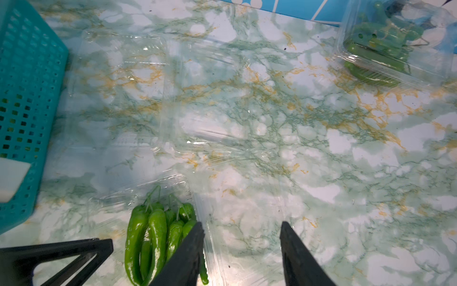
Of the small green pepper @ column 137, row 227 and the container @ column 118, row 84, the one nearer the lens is the small green pepper.
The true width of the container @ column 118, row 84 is 6 in.
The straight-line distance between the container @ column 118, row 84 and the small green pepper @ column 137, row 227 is 9 in.
